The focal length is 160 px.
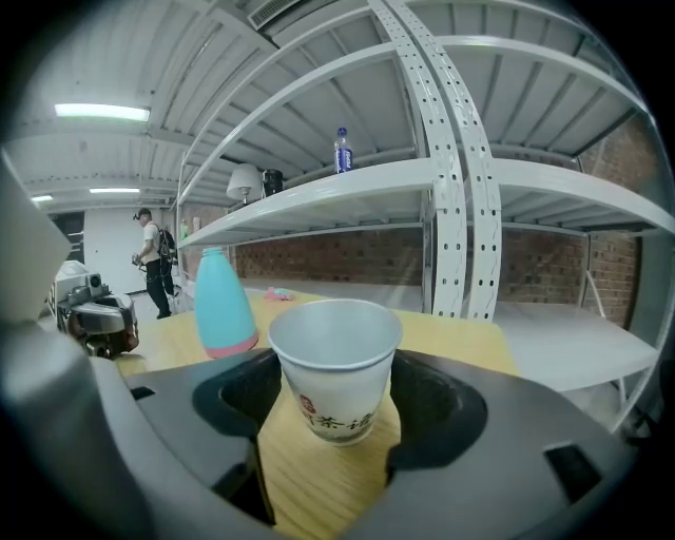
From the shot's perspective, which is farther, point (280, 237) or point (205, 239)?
point (280, 237)

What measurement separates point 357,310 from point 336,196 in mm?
287

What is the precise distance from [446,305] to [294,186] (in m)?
1.31

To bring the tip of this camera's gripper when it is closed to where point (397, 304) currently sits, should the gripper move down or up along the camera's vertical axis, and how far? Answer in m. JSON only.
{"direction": "down", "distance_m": 0.073}

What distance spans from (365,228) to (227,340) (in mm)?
871

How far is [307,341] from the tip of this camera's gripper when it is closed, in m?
0.01

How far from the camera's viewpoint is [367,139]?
2.201 ft

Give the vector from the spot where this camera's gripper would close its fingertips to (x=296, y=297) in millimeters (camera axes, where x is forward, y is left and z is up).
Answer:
(319, 94, -18)

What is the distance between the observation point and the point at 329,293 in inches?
32.50

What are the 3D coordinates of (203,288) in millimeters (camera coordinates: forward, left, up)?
(162, 159, -20)

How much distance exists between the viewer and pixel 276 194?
403 millimetres

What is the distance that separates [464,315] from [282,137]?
3.164ft

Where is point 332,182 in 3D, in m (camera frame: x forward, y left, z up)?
(0.318, 0.003, 0.192)

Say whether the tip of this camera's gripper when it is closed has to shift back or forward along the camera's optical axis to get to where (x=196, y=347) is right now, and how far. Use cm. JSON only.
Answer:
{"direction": "forward", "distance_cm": 8.3}

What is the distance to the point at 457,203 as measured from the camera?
0.21 m

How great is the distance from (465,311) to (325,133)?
0.89 metres

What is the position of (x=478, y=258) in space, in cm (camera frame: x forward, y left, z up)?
(21.4, -24.2, 2.2)

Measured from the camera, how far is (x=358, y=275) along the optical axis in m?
1.03

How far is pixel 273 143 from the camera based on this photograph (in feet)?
2.21

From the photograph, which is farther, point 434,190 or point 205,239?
point 205,239

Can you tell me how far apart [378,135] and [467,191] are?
68.2cm

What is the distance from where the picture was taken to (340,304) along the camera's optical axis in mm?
107

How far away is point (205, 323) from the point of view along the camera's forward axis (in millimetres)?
160

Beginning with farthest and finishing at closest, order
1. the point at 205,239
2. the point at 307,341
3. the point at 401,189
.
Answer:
the point at 205,239
the point at 401,189
the point at 307,341

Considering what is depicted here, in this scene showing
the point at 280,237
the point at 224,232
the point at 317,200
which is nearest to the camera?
the point at 317,200

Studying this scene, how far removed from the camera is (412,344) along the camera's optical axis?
19.4 centimetres
